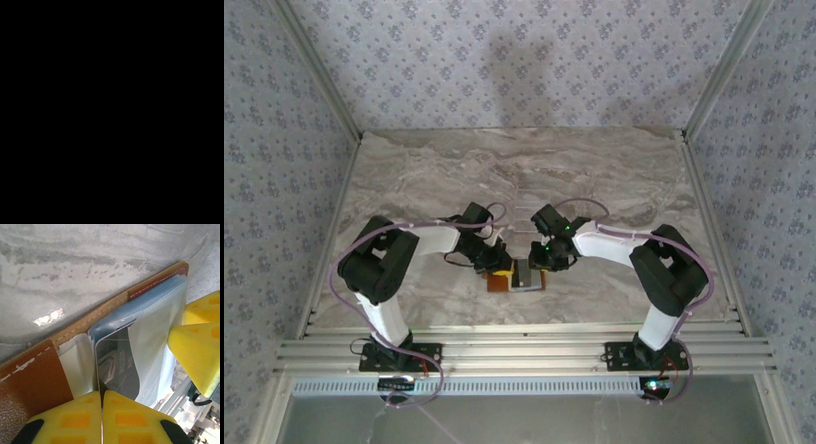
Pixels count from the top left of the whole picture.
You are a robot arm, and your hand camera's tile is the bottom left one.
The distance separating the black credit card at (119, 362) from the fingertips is 23mm.
